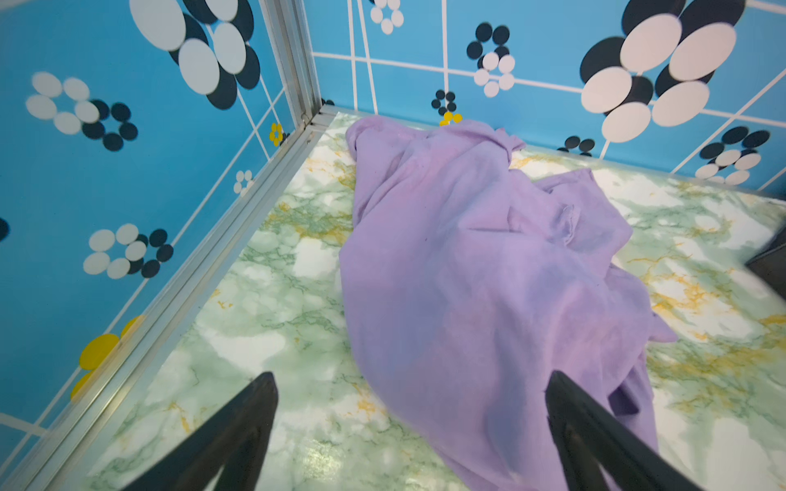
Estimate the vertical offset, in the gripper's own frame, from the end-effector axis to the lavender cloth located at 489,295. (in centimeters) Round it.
2 down
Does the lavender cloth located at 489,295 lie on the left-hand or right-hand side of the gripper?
right
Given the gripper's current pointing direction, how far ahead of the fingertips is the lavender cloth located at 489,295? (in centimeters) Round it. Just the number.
7
